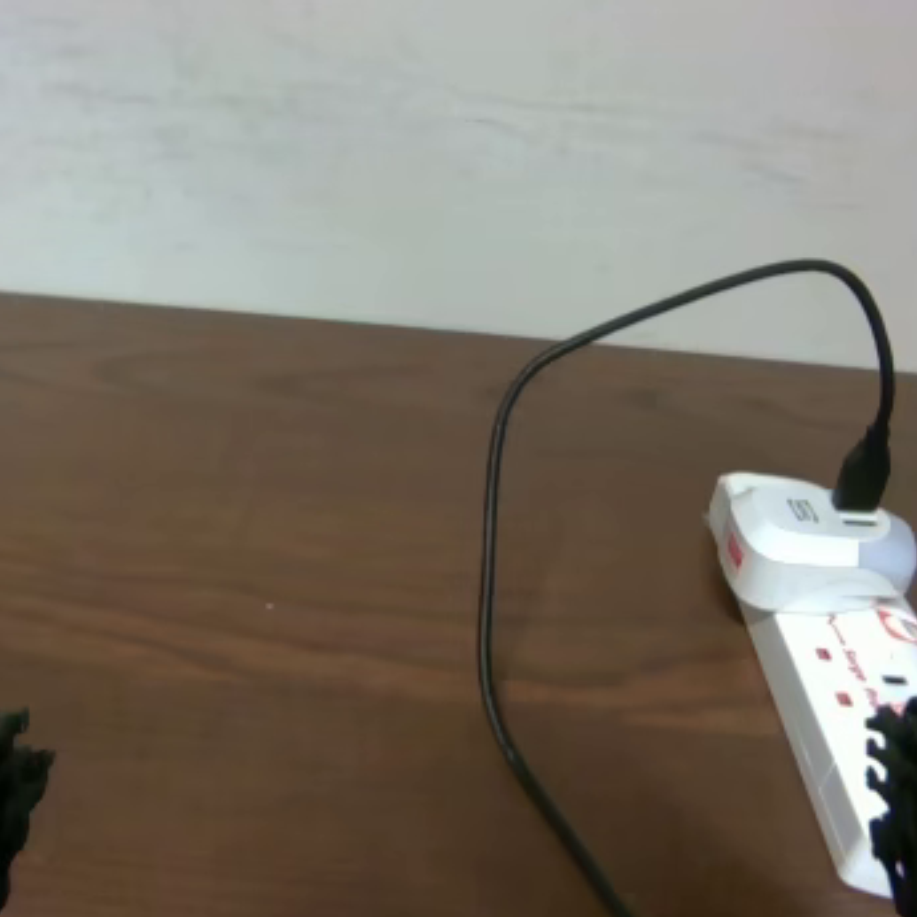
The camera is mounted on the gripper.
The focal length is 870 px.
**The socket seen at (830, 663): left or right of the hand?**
right

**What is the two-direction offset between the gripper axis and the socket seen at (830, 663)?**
13.9 cm to the right / 11.6 cm down

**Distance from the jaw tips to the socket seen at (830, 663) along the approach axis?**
approx. 17.9 cm

